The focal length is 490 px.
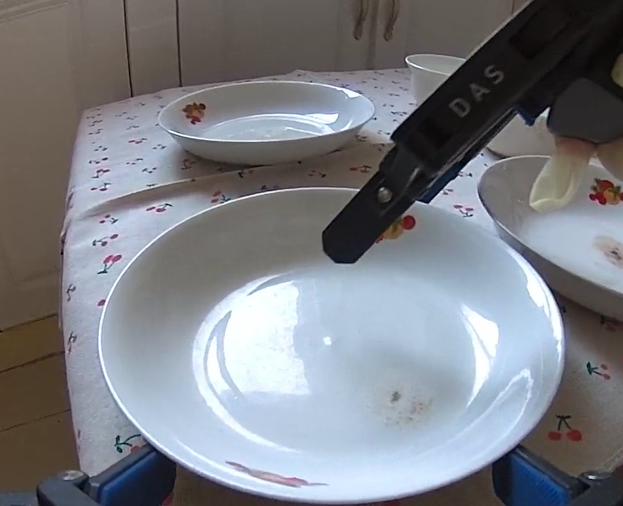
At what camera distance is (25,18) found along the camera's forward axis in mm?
601

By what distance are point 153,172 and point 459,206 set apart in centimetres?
22.3

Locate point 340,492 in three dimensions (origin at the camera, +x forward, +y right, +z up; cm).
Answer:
(11.4, 0.7, -6.1)

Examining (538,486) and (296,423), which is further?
(296,423)

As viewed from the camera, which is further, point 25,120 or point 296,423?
point 25,120

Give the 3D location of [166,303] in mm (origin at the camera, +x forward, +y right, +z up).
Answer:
(198, -61, -20)

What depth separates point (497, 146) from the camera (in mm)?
380

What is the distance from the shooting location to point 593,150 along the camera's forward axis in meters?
0.165

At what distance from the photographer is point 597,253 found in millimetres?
257

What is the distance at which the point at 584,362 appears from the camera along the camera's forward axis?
0.188 meters

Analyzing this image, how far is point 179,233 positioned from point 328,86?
27.7 centimetres

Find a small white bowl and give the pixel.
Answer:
(432, 72)

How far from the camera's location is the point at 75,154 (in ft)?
1.341

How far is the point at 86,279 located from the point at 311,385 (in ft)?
0.479

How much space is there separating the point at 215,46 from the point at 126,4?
0.173 meters

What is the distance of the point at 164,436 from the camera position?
0.129 m

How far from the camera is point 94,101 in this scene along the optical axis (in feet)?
2.391

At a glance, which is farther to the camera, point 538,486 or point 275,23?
point 275,23
